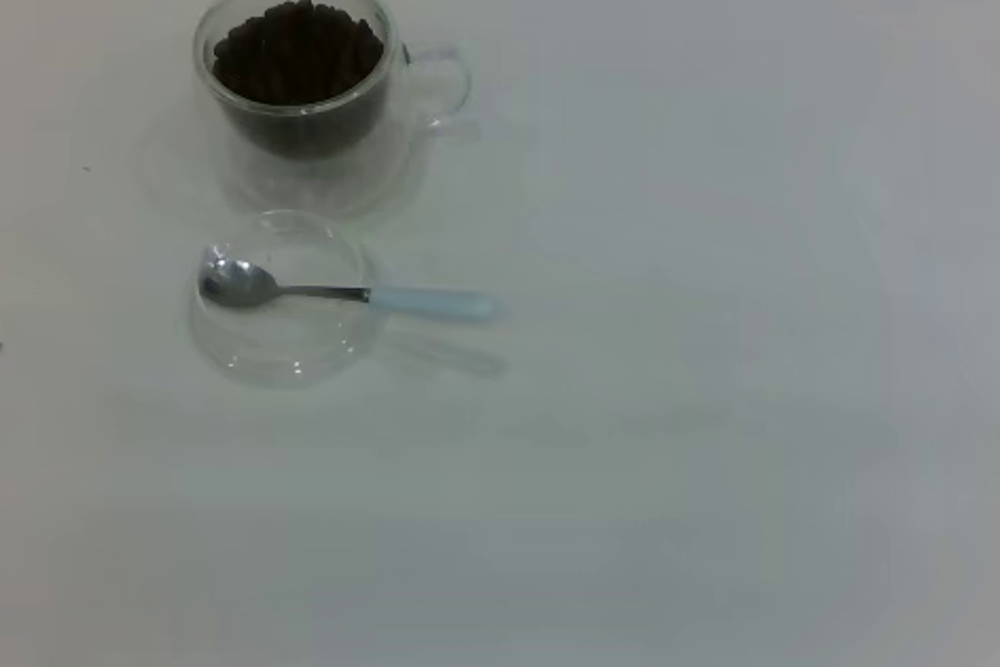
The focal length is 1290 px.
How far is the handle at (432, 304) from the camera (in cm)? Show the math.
Physical size: about 5.6 cm
Edges: (369, 301), (494, 307)
Size in the image = sqrt((494 - 369)^2 + (307 - 301)^2) = 125 px
Depth = focal length * physical size / size in the image = 1290 * 5.6 / 125 = 57.8 cm
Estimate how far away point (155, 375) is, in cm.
55.4
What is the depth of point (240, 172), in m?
0.613
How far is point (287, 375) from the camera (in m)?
0.554
